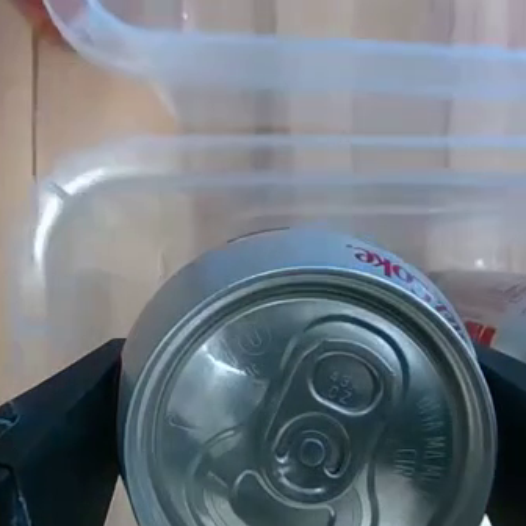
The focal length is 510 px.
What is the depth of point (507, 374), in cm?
8.4
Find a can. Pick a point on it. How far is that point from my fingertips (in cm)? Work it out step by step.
Where the fingertips would meet: at (296, 367), depth ~ 10.9 cm
Can: at (306, 425), depth ~ 7.9 cm
Ahead = object depth - fingertip depth = 7.9 - 10.9 = -3.0 cm
Right of the fingertips ~ -0.1 cm
Down from the fingertips ~ 0.4 cm
Straight-line distance = sqrt(ahead**2 + right**2 + down**2) = sqrt((-3.0)**2 + (-0.1)**2 + 0.4**2) = 3.0 cm
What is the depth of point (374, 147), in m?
0.29
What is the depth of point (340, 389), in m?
0.08
